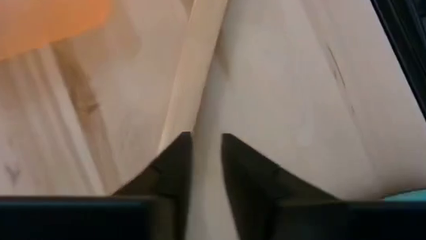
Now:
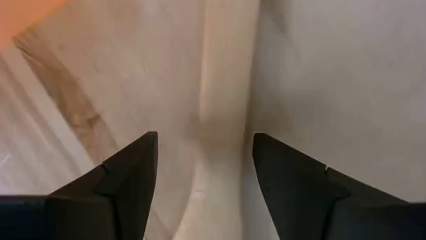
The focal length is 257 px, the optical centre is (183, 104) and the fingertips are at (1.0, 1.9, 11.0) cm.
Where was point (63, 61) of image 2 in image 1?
[82, 65]
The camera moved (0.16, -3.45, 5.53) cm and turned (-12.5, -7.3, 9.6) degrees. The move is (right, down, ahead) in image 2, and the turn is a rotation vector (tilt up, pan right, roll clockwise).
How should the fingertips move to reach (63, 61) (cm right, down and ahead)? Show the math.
Match in image 1: (82, 65)
Lens distortion: small
Without the rotation = (82, 65) rotated by (12.5, 7.3, -9.6) degrees = (104, 23)
Disparity in x = 104 - 63 = 41 px
Pixels from centre = 104 - 183 = -79 px
Depth = (focal length * move right - pixels from centre * move ahead) / disparity = (257 * 0.16 - (-79) * 5.53) / 41 = (41.12 - (-436.87)) / 41 = 477.99 / 41 = 11.7 cm
Right of the camera = (x - centre x) * depth / focal length = (63 - 183) * 11.7 / 257 = -5.5 cm
Down from the camera = (y - centre y) * depth / focal length = (61 - 104) * 11.7 / 257 = -2.0 cm
From the fingertips = (right, down, depth) - fingertips = (-5.5, -2.0, 11.7) - (1.0, 1.9, 11.0) = (-6.5, -3.9, 0.7) cm
If I closed now, would that point be between the fingertips? no
